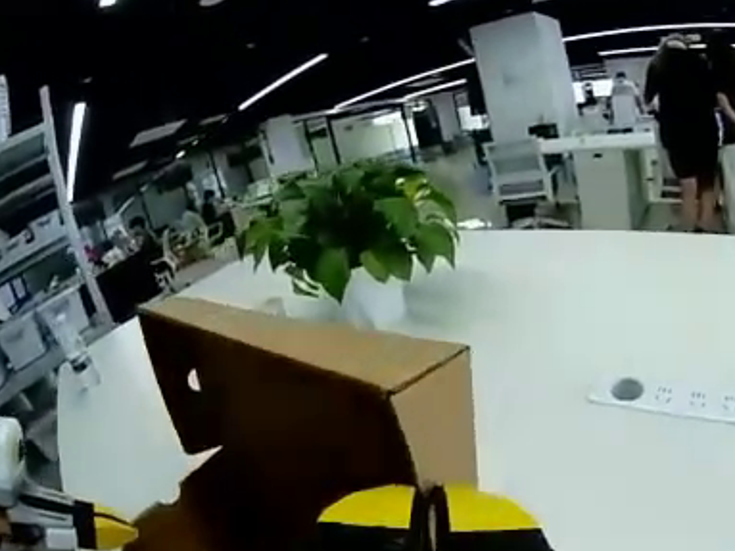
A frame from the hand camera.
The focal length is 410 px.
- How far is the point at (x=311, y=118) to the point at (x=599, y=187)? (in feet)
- It comes to 13.7ft.
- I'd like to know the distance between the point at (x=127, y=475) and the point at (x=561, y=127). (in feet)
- It's about 18.2ft.
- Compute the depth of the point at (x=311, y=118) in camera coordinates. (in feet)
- It's 18.2ft away.
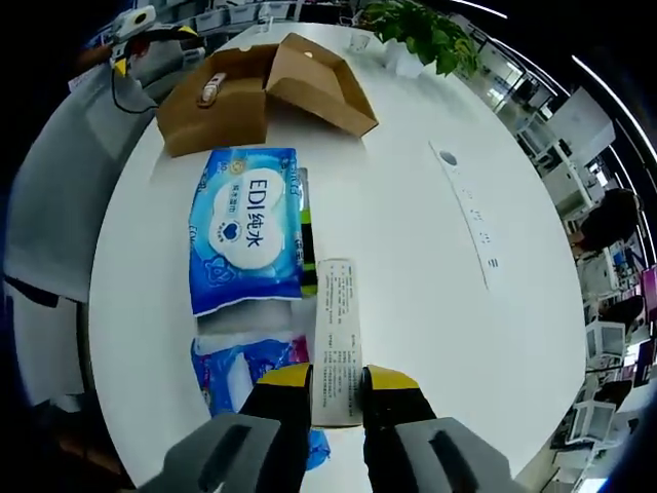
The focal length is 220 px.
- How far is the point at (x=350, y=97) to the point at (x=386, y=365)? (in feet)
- It comes to 1.4ft.
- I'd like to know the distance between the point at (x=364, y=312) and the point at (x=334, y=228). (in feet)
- It's about 0.3ft.
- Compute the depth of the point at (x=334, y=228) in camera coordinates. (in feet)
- It's 0.8ft away.
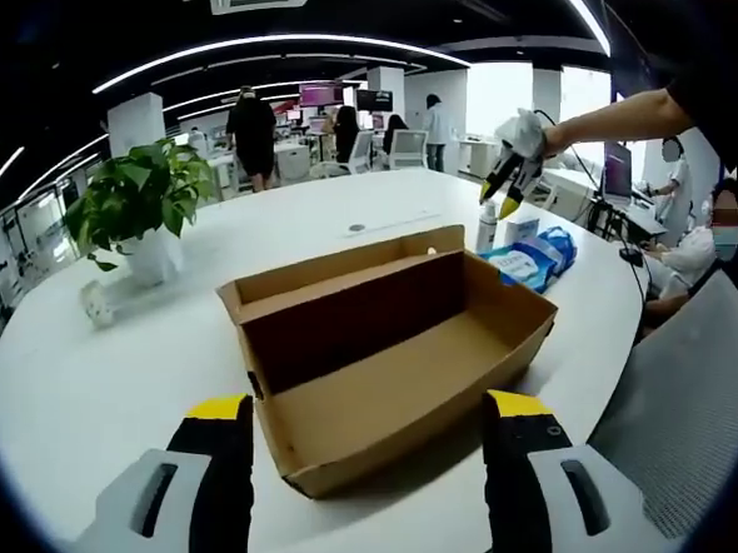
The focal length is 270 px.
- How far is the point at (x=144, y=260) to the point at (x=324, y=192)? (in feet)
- It comes to 2.2ft.
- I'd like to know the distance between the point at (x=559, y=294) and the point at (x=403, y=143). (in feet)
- It's about 9.6ft.
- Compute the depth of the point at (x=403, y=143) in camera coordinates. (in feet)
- It's 9.3ft away.
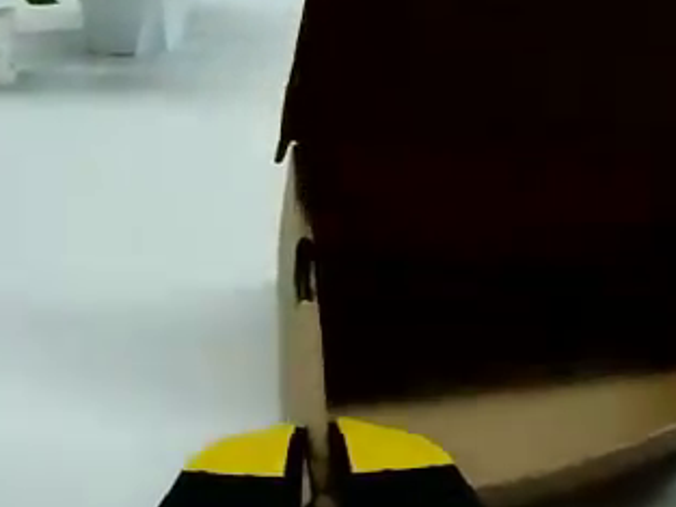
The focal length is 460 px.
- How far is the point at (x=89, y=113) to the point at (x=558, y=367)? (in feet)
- It comes to 1.4ft.
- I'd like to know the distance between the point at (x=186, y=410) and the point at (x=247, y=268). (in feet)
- It's about 0.3ft.
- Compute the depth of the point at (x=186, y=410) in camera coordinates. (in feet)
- It's 0.7ft away.
